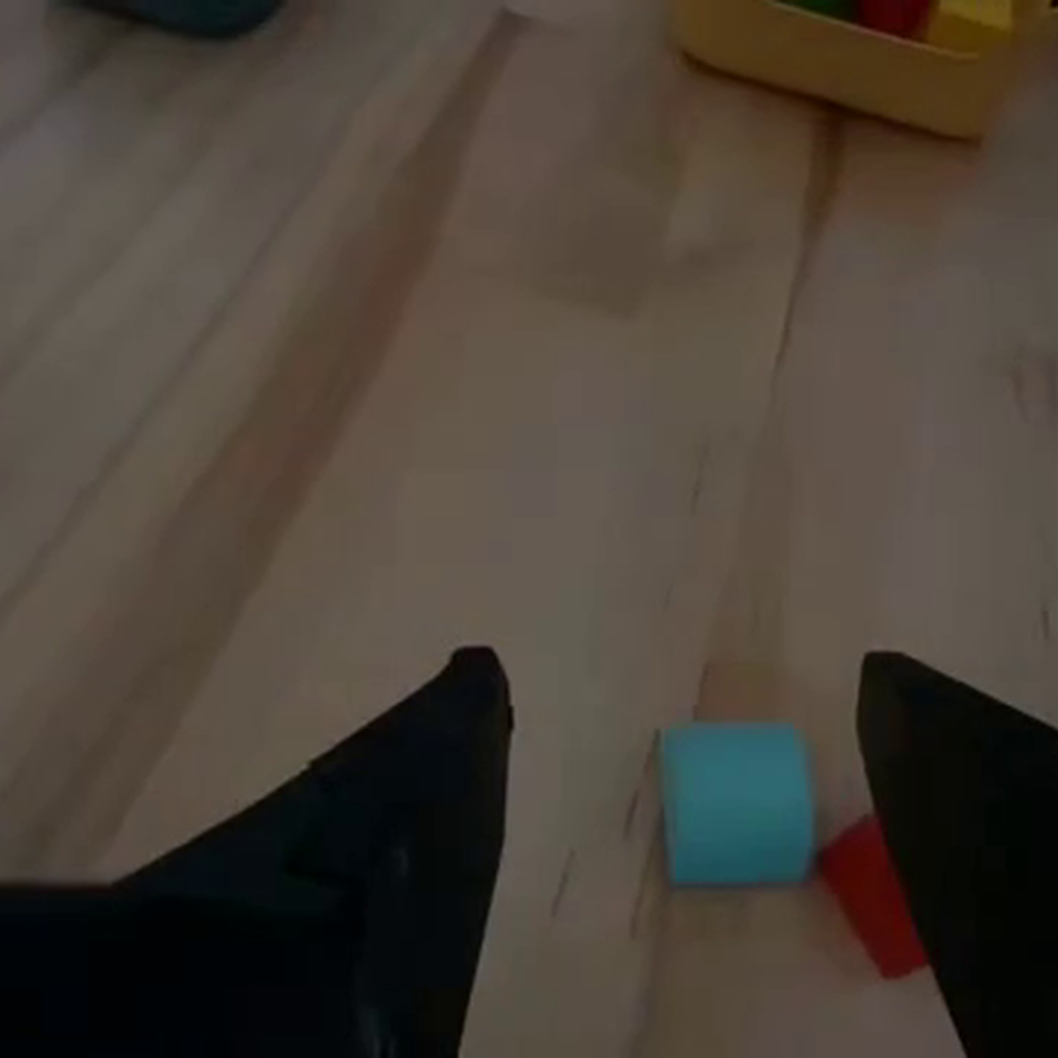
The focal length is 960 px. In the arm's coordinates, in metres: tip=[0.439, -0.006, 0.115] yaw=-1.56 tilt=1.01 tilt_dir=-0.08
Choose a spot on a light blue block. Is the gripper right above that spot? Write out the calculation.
Light blue block: pixel (730, 800)
Going straight down, the gripper lands at: (584, 950)
Offset right in the picture: about 0.027 m
Offset up in the picture: about 0.026 m
Picture right, in the arm's axes = (cos(yaw), sin(yaw)) = (cos(-1.56), sin(-1.56)) = (0.011, -1.000)
Picture up, in the arm's axes = (-sin(yaw), cos(yaw)) = (1.000, 0.011)
Move = offset right * picture right + offset up * picture up = 0.027 * (0.011, -1.000) + 0.026 * (1.000, 0.011) = (0.026, -0.027) m
New position = tip + move = (0.439, -0.006) + (0.026, -0.027) = (0.465, -0.033) m
Length of the move = sqrt(0.026^2 + (-0.027)^2) = 0.037 m
Lined up (within 0.02 m)? 0.037 >= 0.02, so no
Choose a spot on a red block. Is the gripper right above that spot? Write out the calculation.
Red block: pixel (868, 889)
Going straight down, the gripper lands at: (584, 950)
Offset right in the picture: about 0.056 m
Offset up in the picture: about 0.010 m
Picture right, in the arm's axes = (cos(yaw), sin(yaw)) = (cos(-1.56), sin(-1.56)) = (0.011, -1.000)
Picture up, in the arm's axes = (-sin(yaw), cos(yaw)) = (1.000, 0.011)
Move = offset right * picture right + offset up * picture up = 0.056 * (0.011, -1.000) + 0.010 * (1.000, 0.011) = (0.011, -0.056) m
New position = tip + move = (0.439, -0.006) + (0.011, -0.056) = (0.450, -0.062) m
Length of the move = sqrt(0.011^2 + (-0.056)^2) = 0.057 m
Lined up (within 0.02 m)? 0.057 >= 0.02, so no
